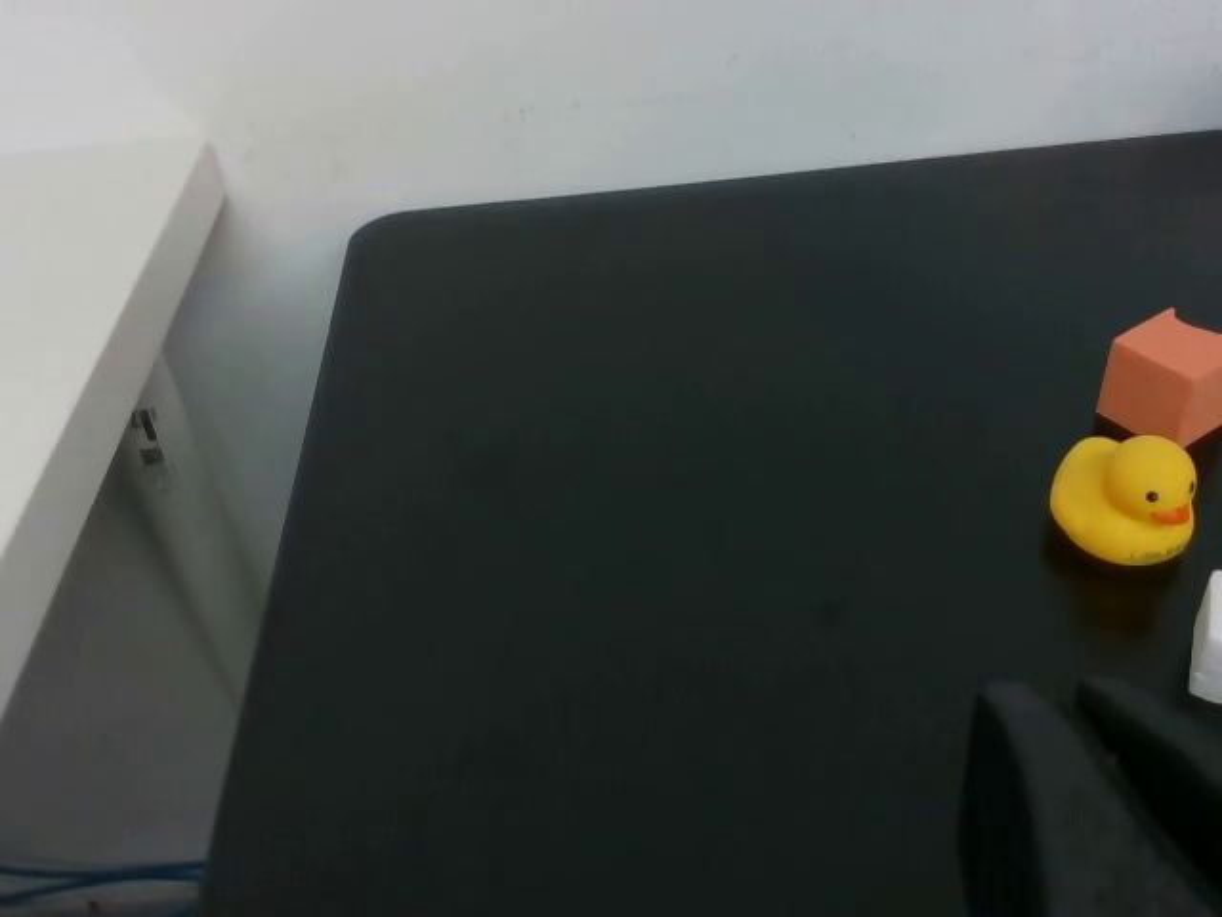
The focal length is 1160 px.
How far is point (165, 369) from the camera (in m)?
0.704
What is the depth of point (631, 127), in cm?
70.7
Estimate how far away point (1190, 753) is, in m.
0.097
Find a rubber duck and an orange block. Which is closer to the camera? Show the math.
Rubber duck: pixel (1121, 495), depth ≈ 42.9 cm
Orange block: pixel (1165, 363), depth ≈ 47.8 cm
Compare the depths: 42.9 < 47.8
Closer: rubber duck
